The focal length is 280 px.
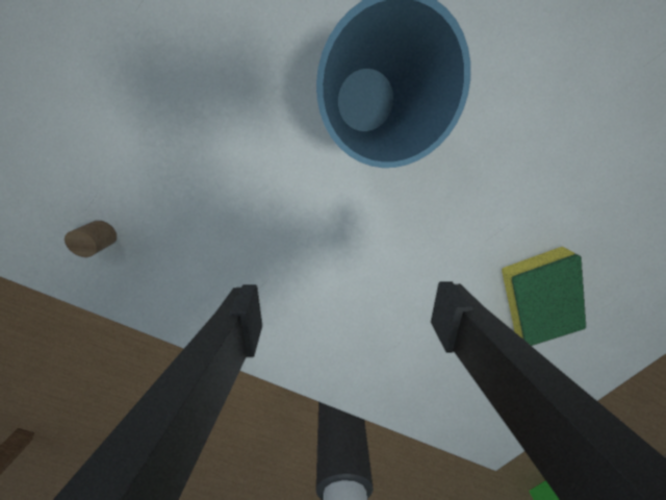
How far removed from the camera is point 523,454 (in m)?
1.898

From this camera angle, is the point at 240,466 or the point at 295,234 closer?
the point at 295,234

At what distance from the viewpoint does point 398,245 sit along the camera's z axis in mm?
281

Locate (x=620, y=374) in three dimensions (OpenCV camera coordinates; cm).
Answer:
(37.4, 16.1, 36.5)

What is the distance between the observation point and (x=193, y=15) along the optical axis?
0.202m

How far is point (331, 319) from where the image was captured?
0.319 m

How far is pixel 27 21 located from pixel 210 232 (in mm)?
191

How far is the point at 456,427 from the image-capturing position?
1.330ft

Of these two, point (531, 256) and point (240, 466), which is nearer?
point (531, 256)

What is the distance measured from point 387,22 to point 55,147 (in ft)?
0.918

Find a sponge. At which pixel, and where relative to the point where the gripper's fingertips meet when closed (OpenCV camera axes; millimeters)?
(546, 295), offset (207, 23, 164)

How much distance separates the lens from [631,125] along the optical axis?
0.238m

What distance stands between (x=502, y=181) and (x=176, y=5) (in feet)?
0.960

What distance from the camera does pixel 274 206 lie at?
0.262m

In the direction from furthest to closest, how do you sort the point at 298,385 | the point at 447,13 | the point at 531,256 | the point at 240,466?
the point at 240,466 > the point at 298,385 > the point at 531,256 > the point at 447,13

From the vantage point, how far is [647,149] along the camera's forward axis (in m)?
0.247

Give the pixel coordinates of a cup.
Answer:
[393,80]

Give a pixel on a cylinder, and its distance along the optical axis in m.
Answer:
[91, 239], 0.244 m

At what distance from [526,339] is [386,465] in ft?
6.964

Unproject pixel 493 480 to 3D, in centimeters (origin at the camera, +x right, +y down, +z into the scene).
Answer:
(115.8, 166.0, 202.6)
